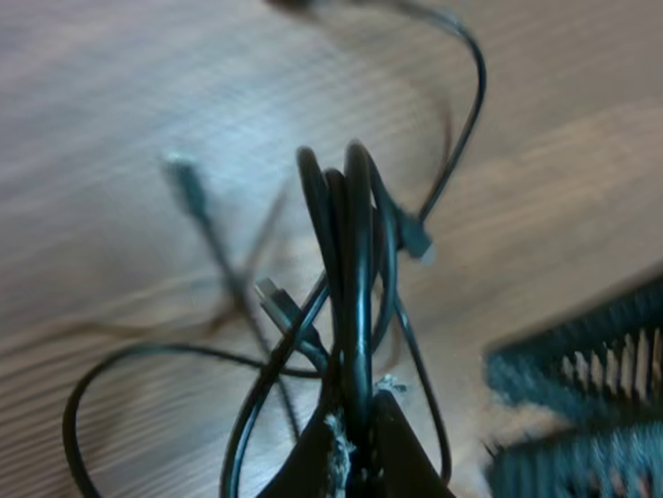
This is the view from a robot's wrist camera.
1. If I'm looking through this camera, how far away is the spot at pixel 119,101?
0.210 m
2. Is the spot at pixel 206,296 farther from the camera than the spot at pixel 522,237, or is it the other way around?
the spot at pixel 522,237
3. Check whether the spot at pixel 87,464 lies at a greater depth than the spot at pixel 551,220.
nope
4. Tell me how far into the scene the spot at pixel 576,244 sits, measured from the camera.
0.297 m
